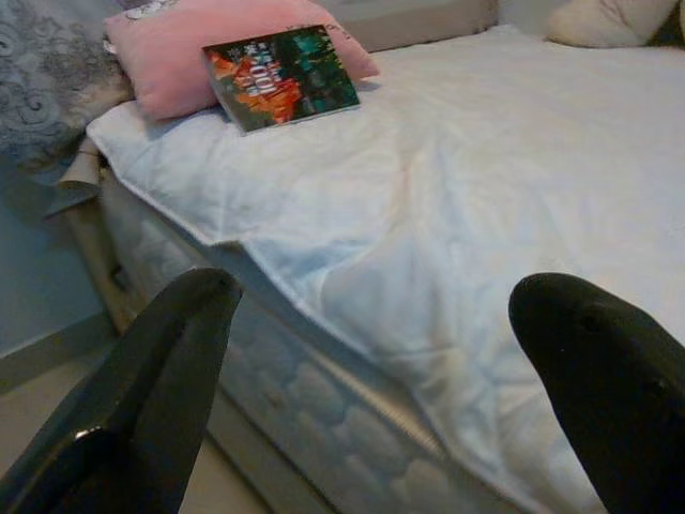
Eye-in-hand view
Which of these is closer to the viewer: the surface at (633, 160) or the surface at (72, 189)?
surface at (633, 160)

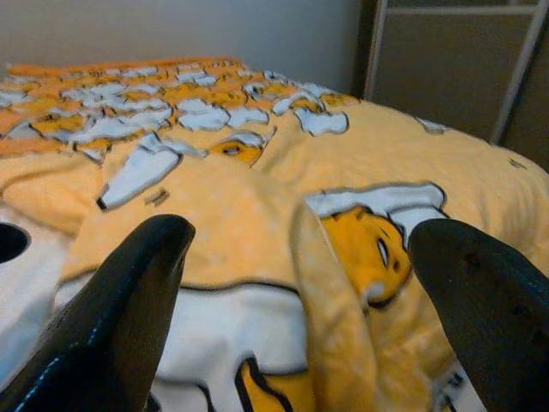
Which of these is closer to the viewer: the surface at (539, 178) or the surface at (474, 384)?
surface at (474, 384)

